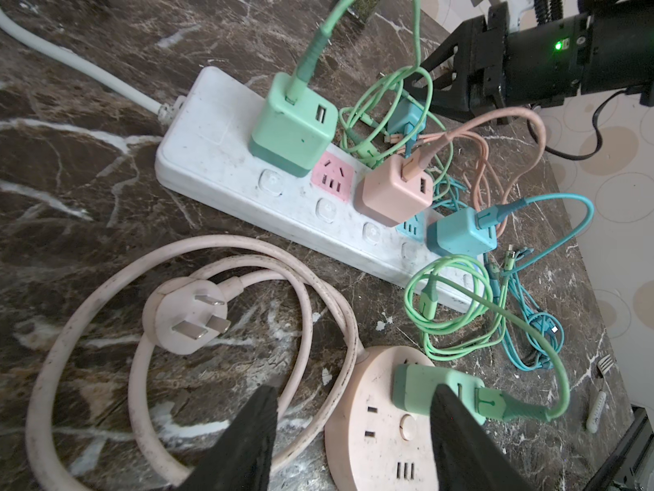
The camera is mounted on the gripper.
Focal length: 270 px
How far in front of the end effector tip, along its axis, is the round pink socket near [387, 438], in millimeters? I'd say 45 millimeters.
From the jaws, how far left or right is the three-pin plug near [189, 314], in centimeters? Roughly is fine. About 8 centimeters left, I think.
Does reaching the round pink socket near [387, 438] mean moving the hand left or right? I'd say right.
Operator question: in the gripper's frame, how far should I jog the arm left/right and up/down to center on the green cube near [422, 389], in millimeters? You'd move 44 millimeters right and 61 millimeters down.
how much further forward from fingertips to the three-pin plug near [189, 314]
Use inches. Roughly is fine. The three-pin plug near [189, 314]: 2 inches.
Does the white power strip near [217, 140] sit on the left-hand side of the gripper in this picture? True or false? True.
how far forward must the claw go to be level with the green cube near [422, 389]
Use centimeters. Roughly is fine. 5 centimeters more.
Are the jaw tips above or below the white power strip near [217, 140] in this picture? In the picture, the jaw tips are below the white power strip near [217, 140].
